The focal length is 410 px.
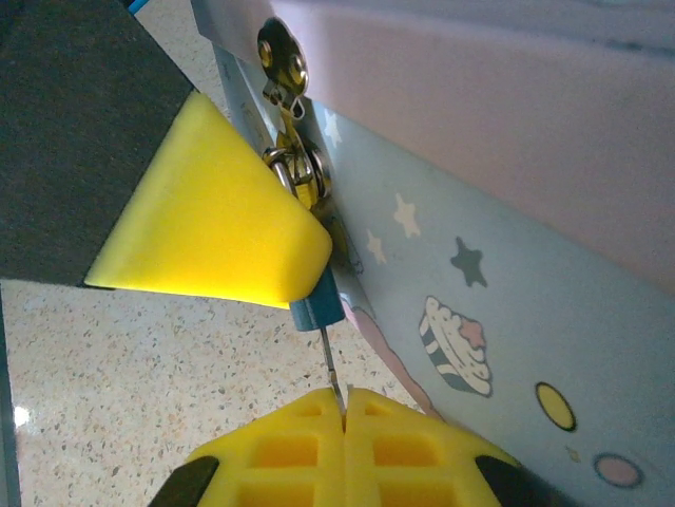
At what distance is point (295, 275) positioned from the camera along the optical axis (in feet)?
0.26

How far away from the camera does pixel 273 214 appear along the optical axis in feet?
0.24

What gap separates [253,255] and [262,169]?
0.050 ft

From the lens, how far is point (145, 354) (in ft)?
0.79

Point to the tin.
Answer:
(506, 264)

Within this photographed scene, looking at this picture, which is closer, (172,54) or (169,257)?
(169,257)

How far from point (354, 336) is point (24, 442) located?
0.22 meters

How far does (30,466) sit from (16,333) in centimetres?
11.3

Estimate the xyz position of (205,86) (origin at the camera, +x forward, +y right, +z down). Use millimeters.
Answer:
(357, -116, -149)

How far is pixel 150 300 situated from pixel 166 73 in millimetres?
225

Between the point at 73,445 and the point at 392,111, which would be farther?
the point at 73,445

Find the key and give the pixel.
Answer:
[330, 368]

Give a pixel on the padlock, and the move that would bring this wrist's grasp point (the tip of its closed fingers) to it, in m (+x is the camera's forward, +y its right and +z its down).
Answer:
(314, 310), offset (-0.006, -0.007, -0.024)

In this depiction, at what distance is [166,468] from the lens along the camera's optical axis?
20.1 centimetres

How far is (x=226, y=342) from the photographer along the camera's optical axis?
221mm

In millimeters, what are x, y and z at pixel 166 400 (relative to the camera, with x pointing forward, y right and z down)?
(220, -93, 77)

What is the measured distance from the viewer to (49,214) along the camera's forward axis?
0.198 feet

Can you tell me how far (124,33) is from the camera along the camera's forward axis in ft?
0.20

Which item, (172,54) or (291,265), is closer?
(291,265)

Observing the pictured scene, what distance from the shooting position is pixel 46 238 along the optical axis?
0.06 meters
